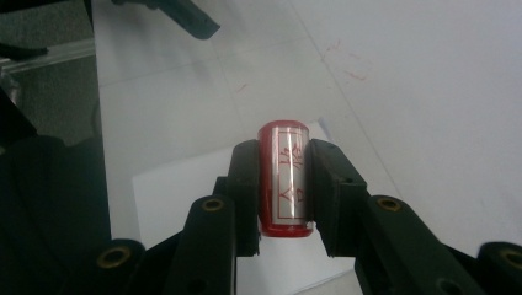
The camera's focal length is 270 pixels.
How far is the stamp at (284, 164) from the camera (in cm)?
10.2
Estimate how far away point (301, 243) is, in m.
0.17
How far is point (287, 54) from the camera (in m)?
0.25
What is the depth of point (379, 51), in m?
0.25
